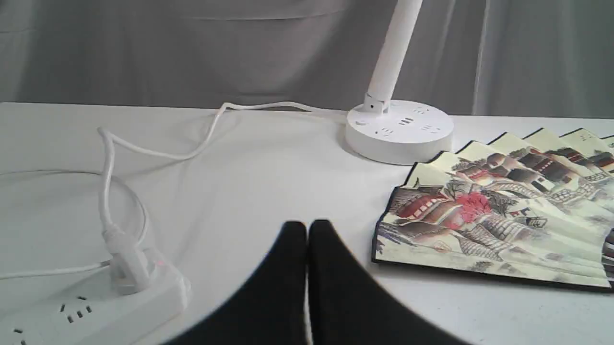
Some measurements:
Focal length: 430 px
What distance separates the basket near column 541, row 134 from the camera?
Not in frame.

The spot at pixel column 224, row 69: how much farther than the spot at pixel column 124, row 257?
Approximately 115.0 centimeters.

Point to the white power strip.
column 96, row 307

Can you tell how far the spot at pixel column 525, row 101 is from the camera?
Approximately 135.5 centimeters.

